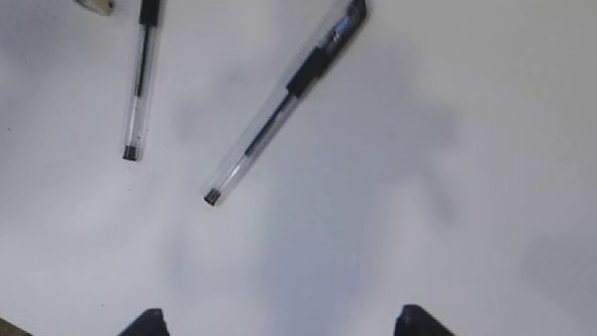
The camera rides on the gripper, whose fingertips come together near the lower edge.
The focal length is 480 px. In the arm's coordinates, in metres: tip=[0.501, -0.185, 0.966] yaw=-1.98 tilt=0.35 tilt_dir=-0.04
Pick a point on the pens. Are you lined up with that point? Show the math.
Pens: at (286, 99)
Where the gripper would land: (310, 231)
Error right in the image ≈ -0.014 m
Error up in the image ≈ 0.079 m
Image right, in the arm's axes = (cos(yaw), sin(yaw)) = (cos(-1.98), sin(-1.98)) = (-0.398, -0.917)
Image up, in the arm's axes = (-sin(yaw), cos(yaw)) = (0.917, -0.398)
Move = error right · image right + error up · image up = -0.014 · (-0.398, -0.917) + 0.079 · (0.917, -0.398) = (0.078, -0.019) m
New position = tip + move = (0.501, -0.185) + (0.078, -0.019) = (0.579, -0.204) m
Length of the move = √(0.078² + (-0.019)²) = 0.080 m
Lined up (within 0.02 m)? 0.080 ≥ 0.02, so no
